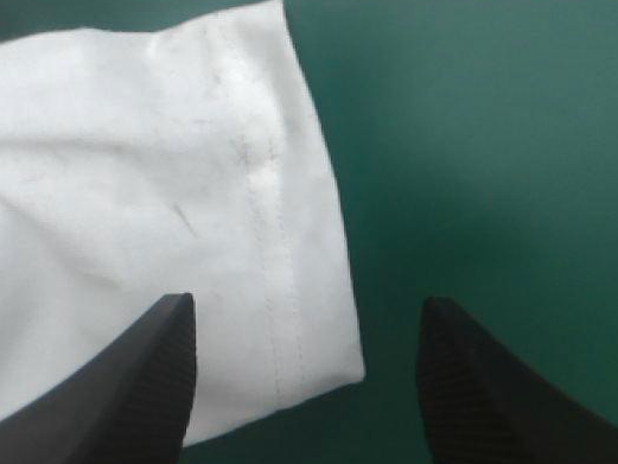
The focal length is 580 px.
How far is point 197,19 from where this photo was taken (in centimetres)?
13.5

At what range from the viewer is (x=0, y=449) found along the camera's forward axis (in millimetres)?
69

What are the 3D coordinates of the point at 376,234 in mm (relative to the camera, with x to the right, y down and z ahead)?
(17, 1, 149)

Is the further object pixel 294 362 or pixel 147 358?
pixel 294 362

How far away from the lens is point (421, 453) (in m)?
0.164

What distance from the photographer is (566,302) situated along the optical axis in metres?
0.151

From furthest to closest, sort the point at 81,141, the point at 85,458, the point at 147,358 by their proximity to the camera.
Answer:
1. the point at 81,141
2. the point at 147,358
3. the point at 85,458

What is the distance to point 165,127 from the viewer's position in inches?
5.16

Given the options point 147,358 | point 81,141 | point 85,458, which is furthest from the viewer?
point 81,141

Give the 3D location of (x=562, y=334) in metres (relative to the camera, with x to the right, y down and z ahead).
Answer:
(0.064, 0.026, 0.154)

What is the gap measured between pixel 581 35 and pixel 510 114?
2.4 centimetres

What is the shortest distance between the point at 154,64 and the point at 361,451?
0.373 feet

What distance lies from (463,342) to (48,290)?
3.87 inches

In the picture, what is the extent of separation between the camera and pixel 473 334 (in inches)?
4.04

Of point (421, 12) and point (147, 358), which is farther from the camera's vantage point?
point (421, 12)

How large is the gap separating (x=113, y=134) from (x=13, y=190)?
25mm

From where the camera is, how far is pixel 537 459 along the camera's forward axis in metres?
0.069

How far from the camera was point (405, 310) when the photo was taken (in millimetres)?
154

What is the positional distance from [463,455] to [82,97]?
10.3 centimetres

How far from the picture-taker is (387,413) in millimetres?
161

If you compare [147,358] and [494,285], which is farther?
[494,285]

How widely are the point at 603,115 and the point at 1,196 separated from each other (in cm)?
14.0

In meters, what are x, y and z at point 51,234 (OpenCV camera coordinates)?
(-0.059, 0.000, 0.135)
